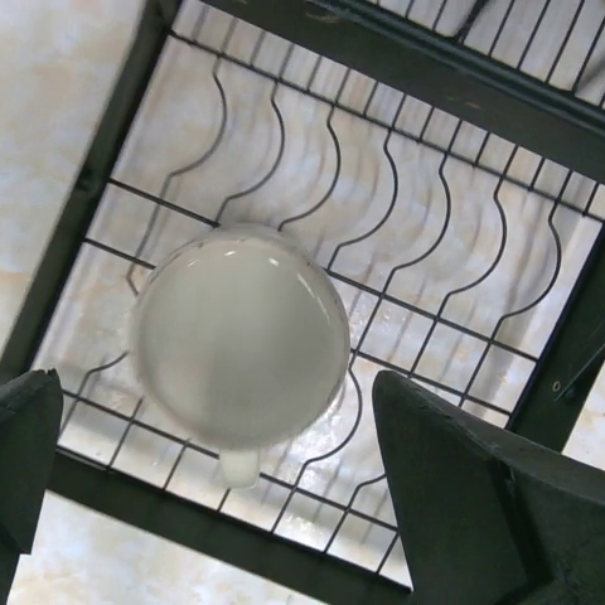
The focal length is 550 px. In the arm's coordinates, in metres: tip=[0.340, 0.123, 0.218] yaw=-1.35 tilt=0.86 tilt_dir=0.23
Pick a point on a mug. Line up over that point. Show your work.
Mug: at (240, 327)
Spot straight below the gripper: (215, 367)
Offset right in the picture ≈ 0.008 m
Offset up in the picture ≈ 0.014 m
Picture right, in the arm's axes = (cos(yaw), sin(yaw)) = (cos(-1.35), sin(-1.35)) = (0.219, -0.976)
Picture up, in the arm's axes = (-sin(yaw), cos(yaw)) = (0.976, 0.219)
Move = offset right × picture right + offset up × picture up = 0.008 × (0.219, -0.976) + 0.014 × (0.976, 0.219) = (0.015, -0.005) m
Target = tip + move = (0.340, 0.123) + (0.015, -0.005) = (0.355, 0.118) m
Distance to move = √(0.015² + (-0.005)²) = 0.016 m
Lined up already (within 0.02 m)? 0.016 < 0.02, so yes
